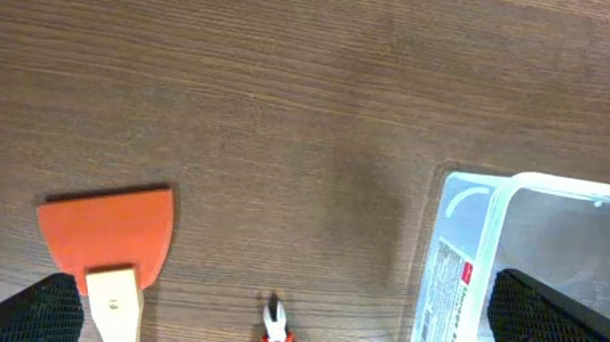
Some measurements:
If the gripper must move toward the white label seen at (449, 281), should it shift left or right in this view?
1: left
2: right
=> 2
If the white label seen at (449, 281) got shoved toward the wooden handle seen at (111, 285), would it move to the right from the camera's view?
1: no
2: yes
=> 1
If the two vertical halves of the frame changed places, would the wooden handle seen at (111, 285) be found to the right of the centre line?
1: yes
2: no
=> 1
